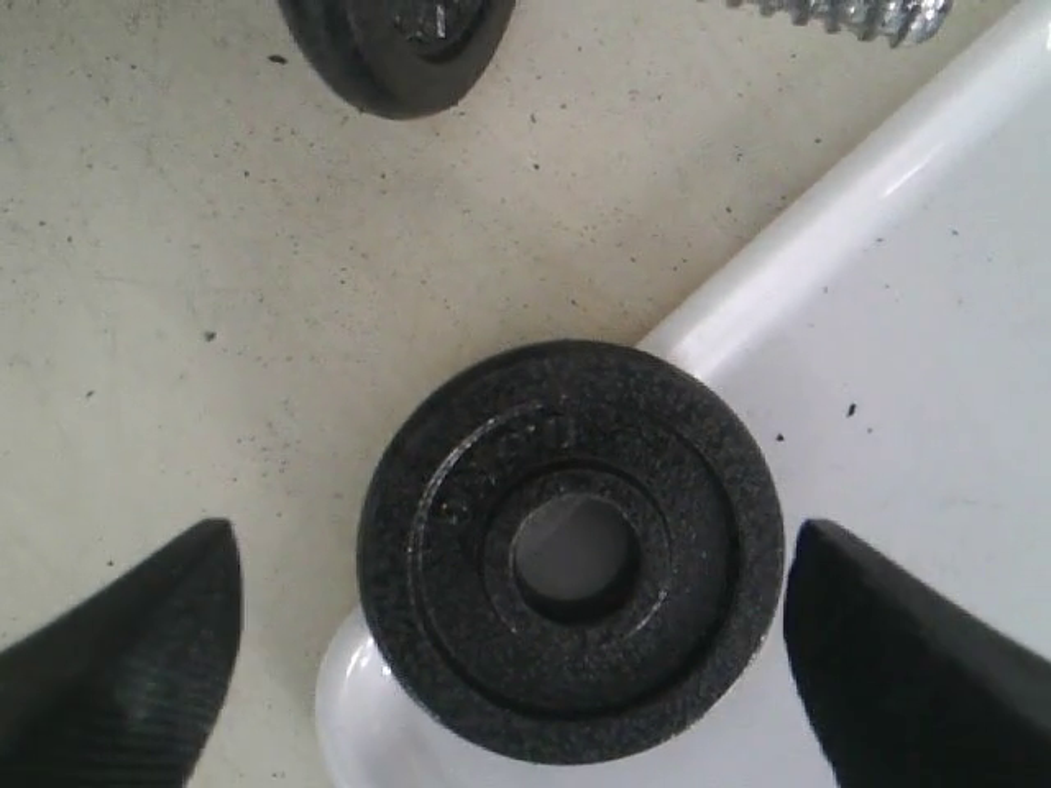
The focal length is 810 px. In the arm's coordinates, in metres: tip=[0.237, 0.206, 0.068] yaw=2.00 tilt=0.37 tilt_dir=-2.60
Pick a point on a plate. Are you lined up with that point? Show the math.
Plate: at (570, 550)
Where the gripper would land: (525, 519)
Gap right in the picture ≈ 0.010 m
Gap up in the picture ≈ -0.010 m
Picture right, in the arm's axes = (cos(yaw), sin(yaw)) = (cos(2.00), sin(2.00)) = (-0.416, 0.909)
Picture up, in the arm's axes = (-sin(yaw), cos(yaw)) = (-0.909, -0.416)
Move = gap right × picture right + gap up × picture up = 0.010 × (-0.416, 0.909) + (-0.010) × (-0.909, -0.416) = (0.005, 0.013) m
New position = tip + move = (0.237, 0.206) + (0.005, 0.013) = (0.242, 0.219) m
Distance to move = √(0.005² + 0.013²) = 0.014 m
Lined up (within 0.02 m)? 0.014 < 0.02, so yes
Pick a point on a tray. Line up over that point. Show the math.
Tray: at (986, 329)
Where the gripper would land: (525, 519)
Gap right in the picture ≈ 0.103 m
Gap up in the picture ≈ 0.042 m
Picture right, in the arm's axes = (cos(yaw), sin(yaw)) = (cos(2.00), sin(2.00)) = (-0.416, 0.909)
Picture up, in the arm's axes = (-sin(yaw), cos(yaw)) = (-0.909, -0.416)
Move = gap right × picture right + gap up × picture up = 0.103 × (-0.416, 0.909) + 0.042 × (-0.909, -0.416) = (-0.081, 0.076) m
New position = tip + move = (0.237, 0.206) + (-0.081, 0.076) = (0.156, 0.282) m
Distance to move = √((-0.081)² + 0.076²) = 0.111 m
Lined up already (within 0.02 m)? 0.111 ≥ 0.02, so no
